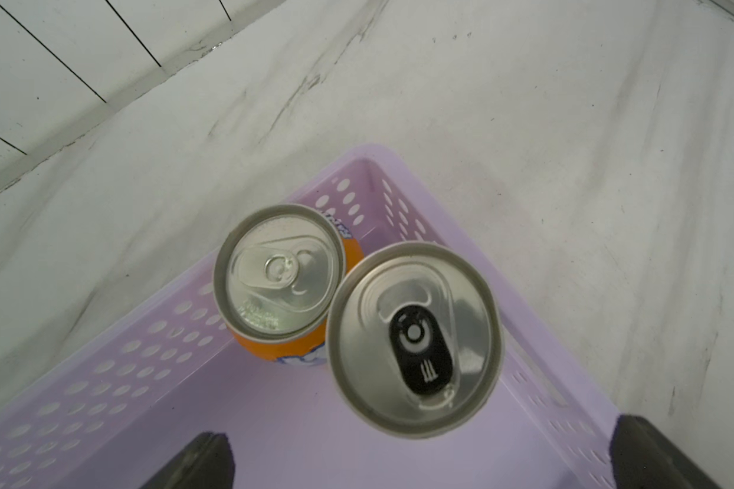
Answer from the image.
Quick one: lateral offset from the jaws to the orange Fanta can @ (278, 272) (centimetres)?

4.6 centimetres left

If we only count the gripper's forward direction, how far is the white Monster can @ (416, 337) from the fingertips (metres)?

0.029 metres

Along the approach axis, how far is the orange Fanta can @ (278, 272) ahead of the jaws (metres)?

0.068 metres

